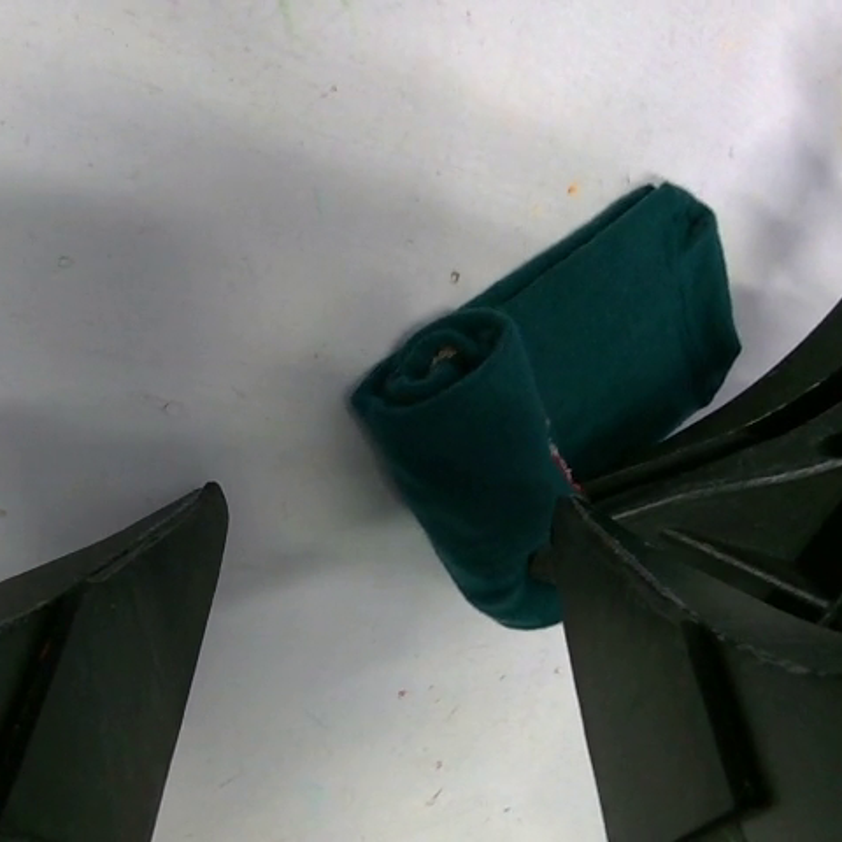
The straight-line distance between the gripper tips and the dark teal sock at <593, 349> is 9.0 cm.
